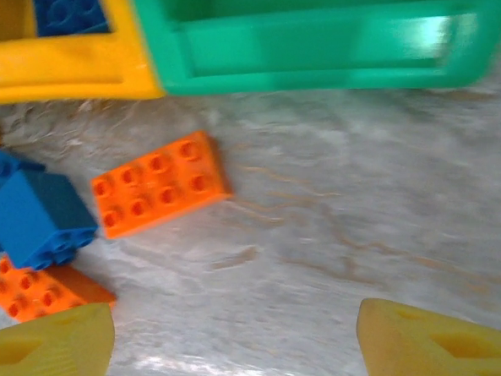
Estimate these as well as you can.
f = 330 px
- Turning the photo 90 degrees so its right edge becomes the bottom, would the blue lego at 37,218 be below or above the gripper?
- Above.
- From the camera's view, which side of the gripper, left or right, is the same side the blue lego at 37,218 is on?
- Left.
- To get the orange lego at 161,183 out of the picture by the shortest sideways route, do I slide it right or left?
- Left.
